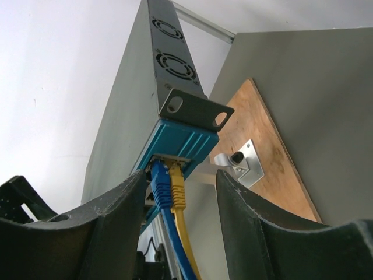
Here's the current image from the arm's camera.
If we only count the gripper's forward direction, how far is the metal bracket at (242, 162) from the fingertips, in centimetres? Answer: 20.0 cm
How far the fingers are from the blue plug at (159, 179), in centimetres? Answer: 1.4 cm
Please report the left/right offset of the metal bracket at (242, 162) from the gripper. (in centimetres) Answer: 12.5 cm to the right
L/R offset to the yellow plug at (176, 187) from the tips, in centimetres? Answer: 0.3 cm to the left
